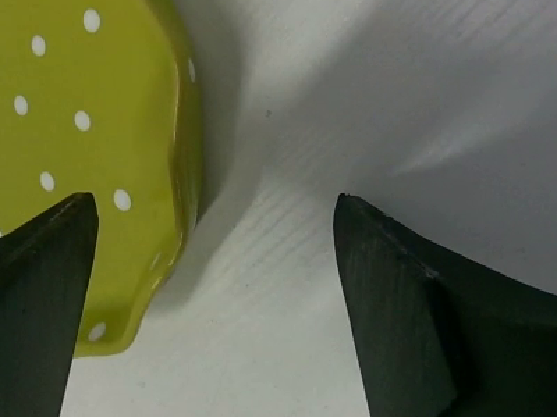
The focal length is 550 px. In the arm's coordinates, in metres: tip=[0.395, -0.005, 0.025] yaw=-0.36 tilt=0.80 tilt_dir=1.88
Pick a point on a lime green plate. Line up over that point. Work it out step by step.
Lime green plate: at (17, 70)
Where the gripper would land: (250, 184)
Gap right in the picture ≈ -0.093 m
Gap up in the picture ≈ 0.029 m
Picture right, in the arm's axes = (cos(yaw), sin(yaw)) = (cos(-0.36), sin(-0.36)) = (0.936, -0.352)
Picture up, in the arm's axes = (-sin(yaw), cos(yaw)) = (0.352, 0.936)
Move = gap right × picture right + gap up × picture up = -0.093 × (0.936, -0.352) + 0.029 × (0.352, 0.936) = (-0.077, 0.060) m
Goal = tip + move = (0.395, -0.005) + (-0.077, 0.060) = (0.318, 0.055) m
Length of the move = √((-0.077)² + 0.060²) = 0.098 m
Lined up already (within 0.02 m)? 0.098 ≥ 0.02, so no
